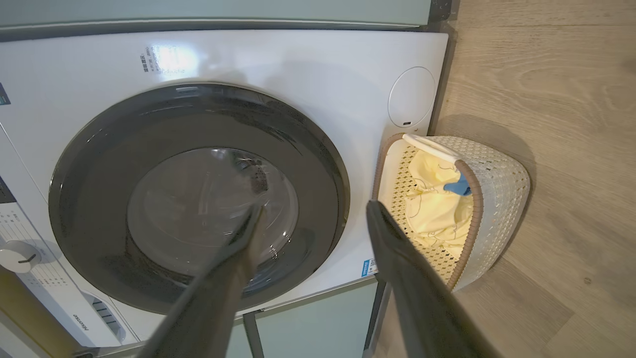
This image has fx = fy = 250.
> What depth does the camera see pixel (154, 253) at? Answer in centimeters.
approx. 44.3 cm
> Which one is closer up, pixel (528, 138) or pixel (68, 72)?
pixel (68, 72)
> Can you tell how far pixel (315, 24) is from the camera? Answer in centimeters.
approx. 35.1 cm
> What depth does the camera see pixel (68, 30) at? Answer in centimeters.
approx. 26.0 cm
> How far away from the viewer does pixel (432, 151) sit? Answer in centimeters.
approx. 33.8 cm
> From the camera, how far is pixel (434, 89)? Answer in centimeters.
approx. 47.1 cm
